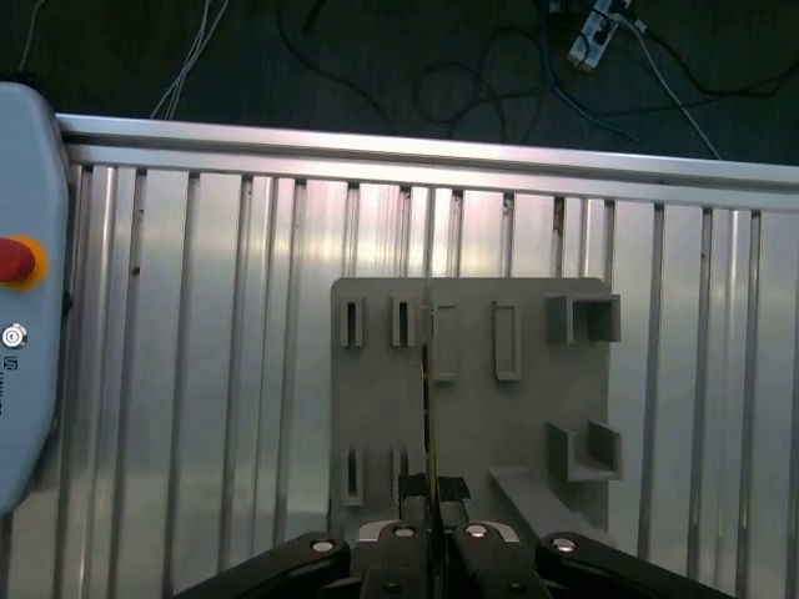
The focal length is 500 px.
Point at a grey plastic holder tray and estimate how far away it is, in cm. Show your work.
Pixel: (522, 355)
Endpoints: (332, 406), (606, 406)
Apparent size = 606 - 332 = 274 px
Physical size ≈ 20.4 cm
Depth = focal length × physical size / apparent size = 500 × 20.4 / 274 = 37.2 cm
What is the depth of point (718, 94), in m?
1.26
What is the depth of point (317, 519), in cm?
36.6
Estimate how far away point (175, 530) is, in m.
0.36
